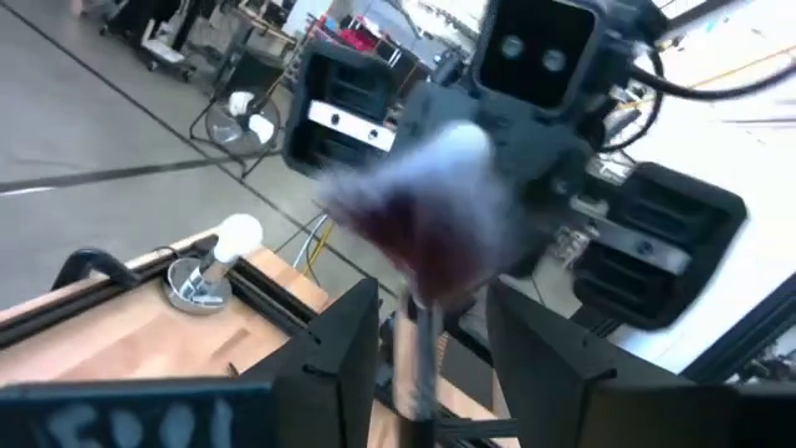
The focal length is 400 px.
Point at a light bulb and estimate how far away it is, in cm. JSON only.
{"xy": [239, 232], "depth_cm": 55.6}
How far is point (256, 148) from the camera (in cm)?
320.8
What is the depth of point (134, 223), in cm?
199.5
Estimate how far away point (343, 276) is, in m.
2.784
